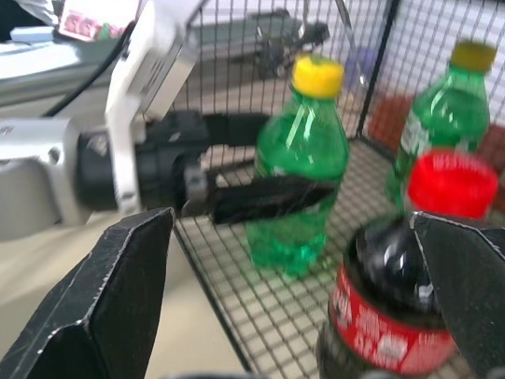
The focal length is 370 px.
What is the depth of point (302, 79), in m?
0.212
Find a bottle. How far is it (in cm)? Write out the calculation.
Position in the image: (449, 117)
Opposite edges: (409, 114), (481, 140)
Span in the image = √((481 - 409)² + (140 - 114)²) = 77 px
Actual span ≈ 6.3 cm
Depth = focal length · actual span / span in the image = 370 · 6.3 / 77 = 30.3 cm
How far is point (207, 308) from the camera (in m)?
0.260
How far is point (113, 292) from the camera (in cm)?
6.4
